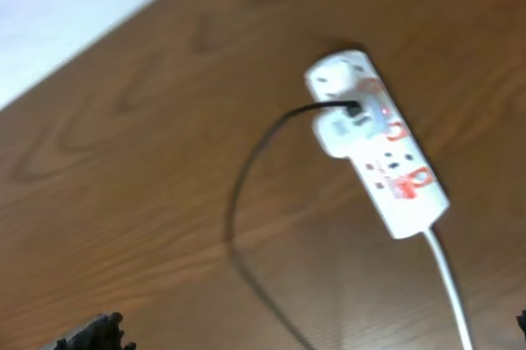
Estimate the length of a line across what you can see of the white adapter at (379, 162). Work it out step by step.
Real size ≈ 21.0 cm
Endpoints: (321, 59), (419, 232)
Size in the image = √((419 - 321)² + (232 - 59)²) = 199 px
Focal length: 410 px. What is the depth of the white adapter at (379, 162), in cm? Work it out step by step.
Depth = focal length · real size / size in the image = 410 · 21.0 / 199 = 43.3 cm
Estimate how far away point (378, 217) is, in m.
0.448
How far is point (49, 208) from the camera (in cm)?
57.5
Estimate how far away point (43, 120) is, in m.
0.582
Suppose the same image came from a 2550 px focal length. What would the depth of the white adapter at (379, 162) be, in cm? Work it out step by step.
Depth = focal length · real size / size in the image = 2550 · 21.0 / 199 = 269.1 cm
